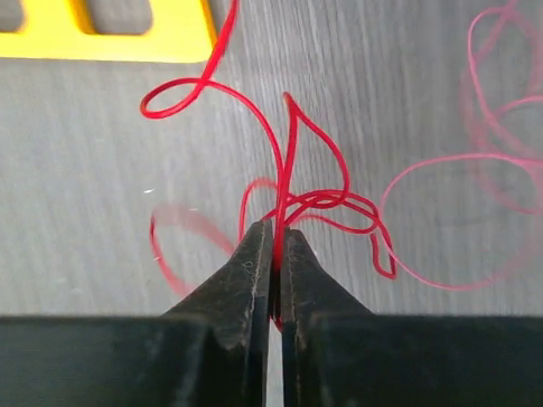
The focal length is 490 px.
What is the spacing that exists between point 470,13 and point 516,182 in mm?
78

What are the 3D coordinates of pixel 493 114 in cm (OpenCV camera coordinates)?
(9.7, -3.9, 20.7)

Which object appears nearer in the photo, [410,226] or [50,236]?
[410,226]

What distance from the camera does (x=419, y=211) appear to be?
223mm

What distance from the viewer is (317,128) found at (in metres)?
0.217

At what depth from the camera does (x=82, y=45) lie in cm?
20.2

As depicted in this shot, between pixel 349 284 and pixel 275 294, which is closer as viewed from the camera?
pixel 275 294

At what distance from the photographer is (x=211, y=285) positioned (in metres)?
0.097

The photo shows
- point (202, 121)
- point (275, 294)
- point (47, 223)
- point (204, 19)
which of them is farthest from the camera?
point (47, 223)

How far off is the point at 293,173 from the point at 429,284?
0.085m

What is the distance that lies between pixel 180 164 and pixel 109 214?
4.5 centimetres

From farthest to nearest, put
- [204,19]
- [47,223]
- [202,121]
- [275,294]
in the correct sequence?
[47,223] > [202,121] > [204,19] > [275,294]

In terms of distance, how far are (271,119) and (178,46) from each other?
0.051 metres

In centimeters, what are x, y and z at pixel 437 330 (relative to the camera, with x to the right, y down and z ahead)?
(1.2, 0.9, 3.4)

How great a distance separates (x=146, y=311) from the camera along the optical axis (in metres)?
0.254

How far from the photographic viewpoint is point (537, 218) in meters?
0.218

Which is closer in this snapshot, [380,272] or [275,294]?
[275,294]

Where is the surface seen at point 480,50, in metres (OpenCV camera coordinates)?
(0.089, -0.065, 0.200)

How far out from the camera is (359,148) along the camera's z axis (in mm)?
218

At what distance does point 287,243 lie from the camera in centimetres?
12.5

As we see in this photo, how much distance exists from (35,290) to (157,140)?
4.21 inches

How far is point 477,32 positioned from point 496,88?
25 millimetres

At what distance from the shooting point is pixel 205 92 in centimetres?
21.7
